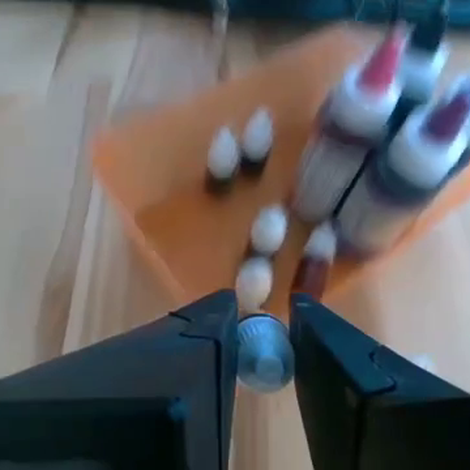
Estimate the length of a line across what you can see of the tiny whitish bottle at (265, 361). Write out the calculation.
Physical size ≈ 1.7 cm
Endpoints: (264, 392), (267, 315)
Size in pixels = √((267 − 264)² + (392 − 315)²) = 77 px
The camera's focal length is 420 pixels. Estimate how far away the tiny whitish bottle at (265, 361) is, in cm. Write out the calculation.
Depth = focal length × physical size / size in pixels = 420 × 1.7 / 77 = 9.3 cm
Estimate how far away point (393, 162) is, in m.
0.189
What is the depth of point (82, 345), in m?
0.213
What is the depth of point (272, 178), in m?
0.270
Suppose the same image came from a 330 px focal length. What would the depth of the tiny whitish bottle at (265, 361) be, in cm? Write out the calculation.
Depth = focal length × physical size / size in pixels = 330 × 1.7 / 77 = 7.3 cm
